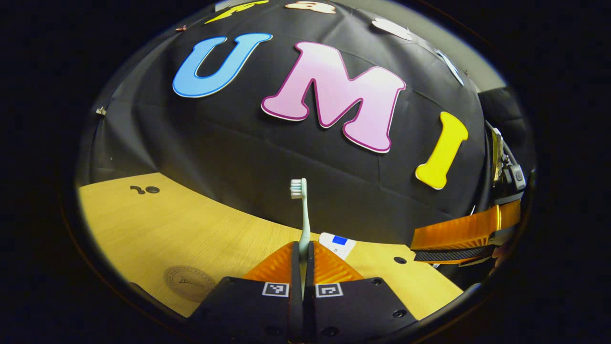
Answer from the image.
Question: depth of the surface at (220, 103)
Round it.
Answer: 0.32m

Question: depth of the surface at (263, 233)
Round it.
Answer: 0.38m

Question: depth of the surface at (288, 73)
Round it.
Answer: 0.31m

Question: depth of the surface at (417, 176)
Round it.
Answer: 0.38m

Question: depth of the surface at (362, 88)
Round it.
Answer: 0.32m

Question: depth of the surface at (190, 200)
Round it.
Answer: 0.37m

